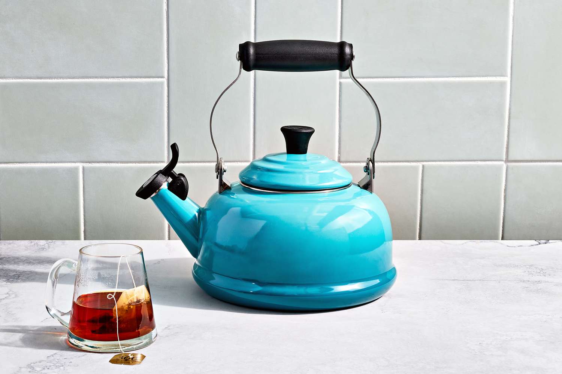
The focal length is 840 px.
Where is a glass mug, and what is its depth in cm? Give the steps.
Position in the image: (105, 299)
Edge pixels: (93, 245), (118, 351)
Span in the image = sqrt((118 - 93)^2 + (351 - 245)^2) = 109 px
Physical span ≈ 9.4 cm
Depth = focal length * physical span / span in the image = 840 * 9.4 / 109 = 72.4 cm
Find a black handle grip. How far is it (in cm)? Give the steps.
Position in the image: (295, 56)
Edge pixels: (239, 55), (351, 56)
Span in the image = sqrt((351 - 239)^2 + (56 - 55)^2) = 112 px
Physical span ≈ 11.3 cm
Depth = focal length * physical span / span in the image = 840 * 11.3 / 112 = 84.8 cm
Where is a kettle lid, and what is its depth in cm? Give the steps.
Position in the image: (295, 168)
Edge pixels: (240, 172), (346, 170)
Span in the image = sqrt((346 - 240)^2 + (172 - 170)^2) = 106 px
Physical span ≈ 10.3 cm
Depth = focal length * physical span / span in the image = 840 * 10.3 / 106 = 81.6 cm
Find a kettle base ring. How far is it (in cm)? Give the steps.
Position in the image: (293, 291)
Edge pixels: (198, 285), (384, 293)
Span in the image = sqrt((384 - 198)^2 + (293 - 285)^2) = 186 px
Physical span ≈ 17.5 cm
Depth = focal length * physical span / span in the image = 840 * 17.5 / 186 = 79.0 cm
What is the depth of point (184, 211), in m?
0.86
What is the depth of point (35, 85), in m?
1.02
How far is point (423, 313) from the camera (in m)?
0.80
